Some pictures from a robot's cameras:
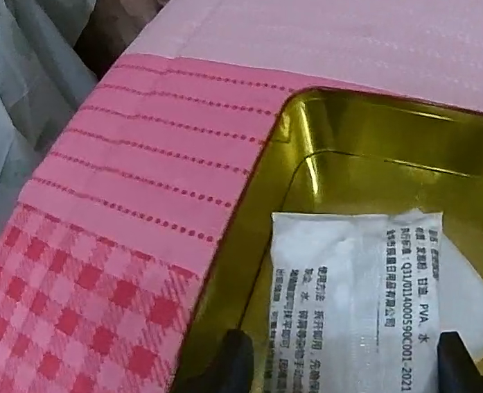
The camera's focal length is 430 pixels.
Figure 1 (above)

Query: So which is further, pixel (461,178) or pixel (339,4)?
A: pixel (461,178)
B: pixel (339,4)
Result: B
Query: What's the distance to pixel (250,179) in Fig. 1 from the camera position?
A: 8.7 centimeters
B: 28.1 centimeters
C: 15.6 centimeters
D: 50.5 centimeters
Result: C
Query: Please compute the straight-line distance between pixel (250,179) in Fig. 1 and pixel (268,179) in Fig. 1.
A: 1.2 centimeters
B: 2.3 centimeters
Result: A
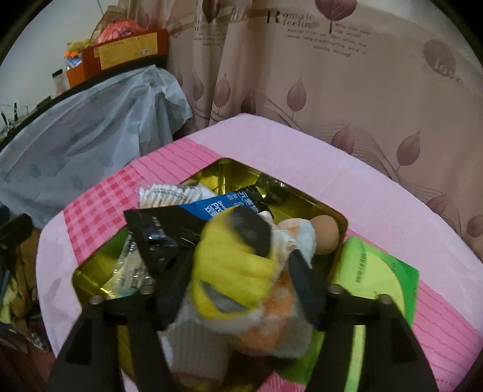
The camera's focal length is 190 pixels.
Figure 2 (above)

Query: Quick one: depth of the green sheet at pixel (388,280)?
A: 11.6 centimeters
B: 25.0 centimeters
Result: A
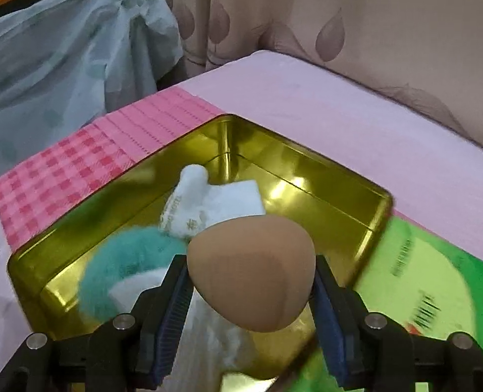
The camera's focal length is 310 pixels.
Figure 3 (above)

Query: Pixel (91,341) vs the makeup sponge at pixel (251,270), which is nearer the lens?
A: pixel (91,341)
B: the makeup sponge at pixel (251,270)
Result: A
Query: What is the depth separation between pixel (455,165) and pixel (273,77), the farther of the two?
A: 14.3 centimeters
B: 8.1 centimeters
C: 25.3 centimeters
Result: A
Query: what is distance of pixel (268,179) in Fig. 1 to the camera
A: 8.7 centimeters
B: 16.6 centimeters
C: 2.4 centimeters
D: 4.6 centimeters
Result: B
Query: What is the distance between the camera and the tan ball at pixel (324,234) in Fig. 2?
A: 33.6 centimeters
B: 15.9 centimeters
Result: B
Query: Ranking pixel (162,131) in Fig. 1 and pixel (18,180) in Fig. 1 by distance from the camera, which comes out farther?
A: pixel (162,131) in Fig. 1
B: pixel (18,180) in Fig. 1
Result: B
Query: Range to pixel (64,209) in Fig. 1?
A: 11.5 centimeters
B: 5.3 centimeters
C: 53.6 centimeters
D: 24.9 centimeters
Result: D
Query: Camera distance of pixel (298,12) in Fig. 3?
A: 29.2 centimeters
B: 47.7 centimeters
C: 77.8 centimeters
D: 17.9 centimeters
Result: B
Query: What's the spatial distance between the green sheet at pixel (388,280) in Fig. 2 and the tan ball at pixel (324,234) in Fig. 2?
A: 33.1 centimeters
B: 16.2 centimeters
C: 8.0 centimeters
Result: C
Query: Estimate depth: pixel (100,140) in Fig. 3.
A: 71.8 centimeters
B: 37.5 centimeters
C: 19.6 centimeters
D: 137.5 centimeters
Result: B
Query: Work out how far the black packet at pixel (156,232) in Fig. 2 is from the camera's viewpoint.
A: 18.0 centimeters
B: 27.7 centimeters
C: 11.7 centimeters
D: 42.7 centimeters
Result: C
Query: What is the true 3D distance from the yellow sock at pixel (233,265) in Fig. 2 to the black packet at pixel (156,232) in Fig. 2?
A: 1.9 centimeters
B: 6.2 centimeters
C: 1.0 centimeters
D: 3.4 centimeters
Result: B
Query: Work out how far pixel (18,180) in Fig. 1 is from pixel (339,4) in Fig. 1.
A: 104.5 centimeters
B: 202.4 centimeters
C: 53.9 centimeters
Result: C
